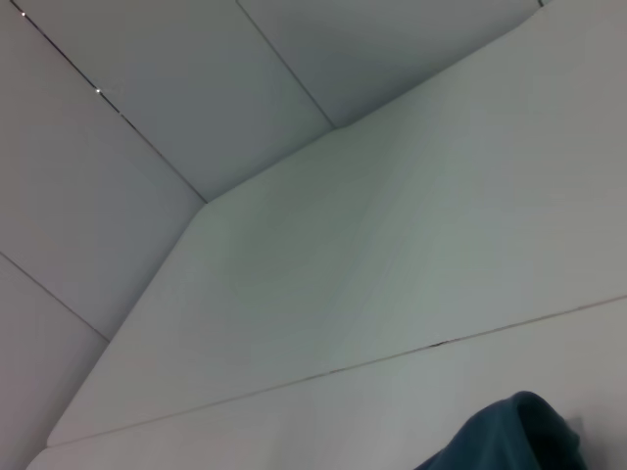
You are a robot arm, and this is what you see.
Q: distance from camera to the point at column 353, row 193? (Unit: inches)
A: 31.9 inches.
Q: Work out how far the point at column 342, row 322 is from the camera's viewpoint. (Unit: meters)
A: 0.597 meters.
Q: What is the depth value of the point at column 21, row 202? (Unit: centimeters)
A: 102.1 centimeters.
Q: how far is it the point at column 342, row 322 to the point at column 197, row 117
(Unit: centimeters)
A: 68.1 centimeters.
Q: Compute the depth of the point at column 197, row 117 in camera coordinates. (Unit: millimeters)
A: 1143 millimeters.
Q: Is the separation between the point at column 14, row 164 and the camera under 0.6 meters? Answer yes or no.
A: No.
